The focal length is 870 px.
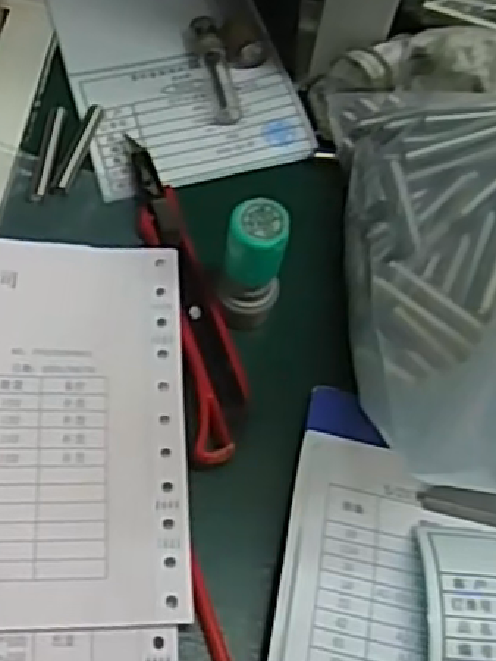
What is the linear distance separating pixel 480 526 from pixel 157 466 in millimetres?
114

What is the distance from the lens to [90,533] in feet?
0.954

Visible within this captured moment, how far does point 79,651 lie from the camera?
0.920 ft

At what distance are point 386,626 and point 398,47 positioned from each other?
23.1 centimetres

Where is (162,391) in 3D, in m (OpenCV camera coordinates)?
(-0.032, 0.022, 0.315)

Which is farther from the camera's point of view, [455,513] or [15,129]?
[15,129]

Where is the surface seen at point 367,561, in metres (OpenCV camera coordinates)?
(0.039, 0.077, 0.295)

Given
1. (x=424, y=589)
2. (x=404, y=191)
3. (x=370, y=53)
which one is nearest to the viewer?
(x=424, y=589)

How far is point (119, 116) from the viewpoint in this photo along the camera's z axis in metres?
0.388

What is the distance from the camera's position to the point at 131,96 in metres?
0.394

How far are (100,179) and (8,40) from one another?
0.093m

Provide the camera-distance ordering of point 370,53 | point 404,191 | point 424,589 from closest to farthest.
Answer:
1. point 424,589
2. point 404,191
3. point 370,53

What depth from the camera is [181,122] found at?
390mm

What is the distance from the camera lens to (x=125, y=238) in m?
0.364

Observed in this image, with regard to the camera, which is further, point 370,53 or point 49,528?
point 370,53

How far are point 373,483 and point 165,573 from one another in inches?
3.15

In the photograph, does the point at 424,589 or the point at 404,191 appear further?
the point at 404,191

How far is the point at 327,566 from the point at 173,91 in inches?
8.86

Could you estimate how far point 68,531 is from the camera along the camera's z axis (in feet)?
0.952

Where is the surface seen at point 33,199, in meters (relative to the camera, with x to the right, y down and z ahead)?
(-0.092, -0.056, 0.363)

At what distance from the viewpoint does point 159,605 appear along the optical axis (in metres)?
0.282

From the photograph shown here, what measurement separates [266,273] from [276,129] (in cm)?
10.3

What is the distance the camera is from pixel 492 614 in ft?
0.914
